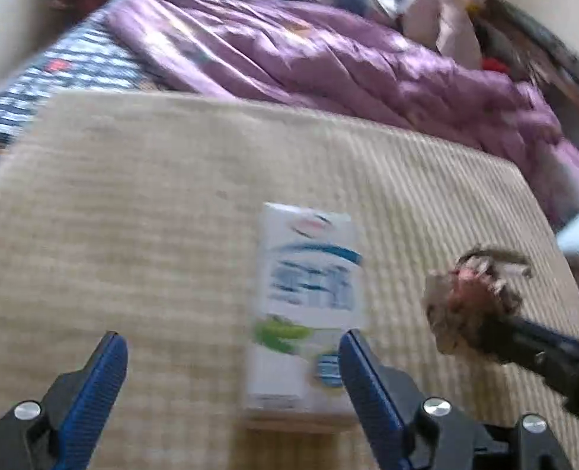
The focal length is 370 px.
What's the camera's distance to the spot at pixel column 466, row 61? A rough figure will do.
about 131cm
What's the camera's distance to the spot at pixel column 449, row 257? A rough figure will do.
about 26cm
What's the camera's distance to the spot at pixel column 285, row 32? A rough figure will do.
about 115cm
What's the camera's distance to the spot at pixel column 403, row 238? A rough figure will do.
about 26cm
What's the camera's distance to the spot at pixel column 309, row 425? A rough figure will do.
about 14cm
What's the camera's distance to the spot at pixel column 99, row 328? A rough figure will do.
about 16cm
